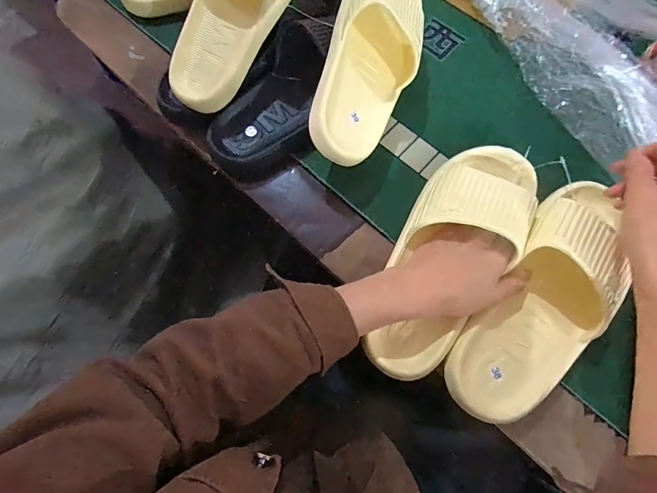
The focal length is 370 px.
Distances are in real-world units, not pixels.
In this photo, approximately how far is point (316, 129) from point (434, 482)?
1.439 ft

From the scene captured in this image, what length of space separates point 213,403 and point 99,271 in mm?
334

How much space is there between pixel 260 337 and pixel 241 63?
0.29 metres

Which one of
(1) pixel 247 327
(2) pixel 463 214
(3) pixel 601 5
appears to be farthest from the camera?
(3) pixel 601 5

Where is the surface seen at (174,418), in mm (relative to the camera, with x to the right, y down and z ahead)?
(-105, 117, 253)

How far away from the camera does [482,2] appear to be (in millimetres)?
482

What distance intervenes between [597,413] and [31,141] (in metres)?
0.67

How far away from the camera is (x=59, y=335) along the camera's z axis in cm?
48.4

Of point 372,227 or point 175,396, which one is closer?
point 175,396

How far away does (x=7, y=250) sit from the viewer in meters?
0.41

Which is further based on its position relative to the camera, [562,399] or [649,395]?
[562,399]

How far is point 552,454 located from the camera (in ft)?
1.14

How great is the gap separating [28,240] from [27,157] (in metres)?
0.10

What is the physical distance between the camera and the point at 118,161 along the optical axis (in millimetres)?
519

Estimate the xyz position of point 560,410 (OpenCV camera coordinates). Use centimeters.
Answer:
(22.0, 15.5, 35.5)

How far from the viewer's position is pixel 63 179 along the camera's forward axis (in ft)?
1.51

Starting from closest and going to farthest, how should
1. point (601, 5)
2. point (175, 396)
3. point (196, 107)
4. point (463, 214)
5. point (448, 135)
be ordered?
point (175, 396), point (463, 214), point (196, 107), point (448, 135), point (601, 5)

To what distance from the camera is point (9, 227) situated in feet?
1.37

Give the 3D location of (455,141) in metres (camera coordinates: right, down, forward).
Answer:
(0.151, -0.126, 0.440)

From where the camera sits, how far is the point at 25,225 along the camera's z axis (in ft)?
1.43

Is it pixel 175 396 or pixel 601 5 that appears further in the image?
pixel 601 5

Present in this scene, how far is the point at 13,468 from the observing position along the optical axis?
0.645 ft

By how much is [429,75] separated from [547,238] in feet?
0.85
